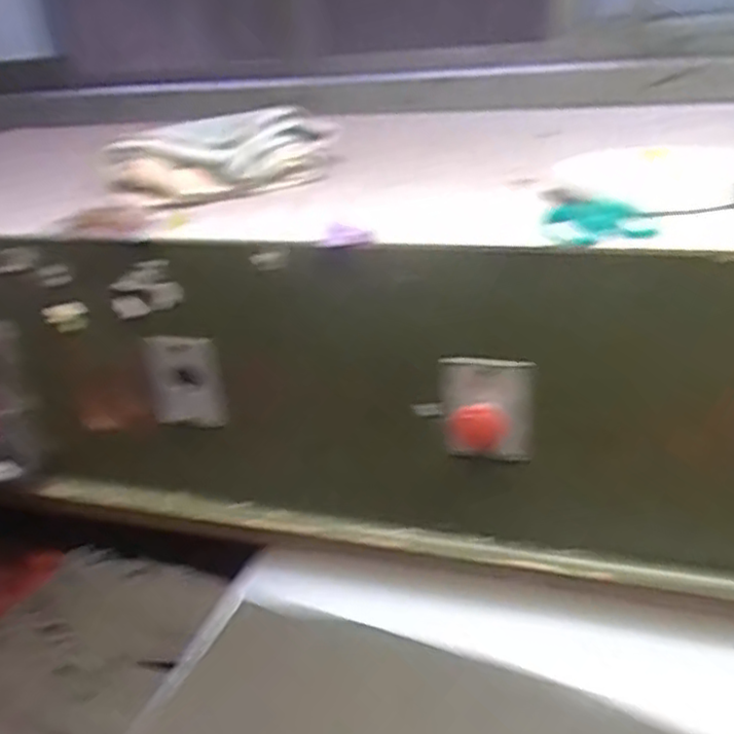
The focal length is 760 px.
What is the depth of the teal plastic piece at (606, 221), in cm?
58.0
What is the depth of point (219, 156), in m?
0.756
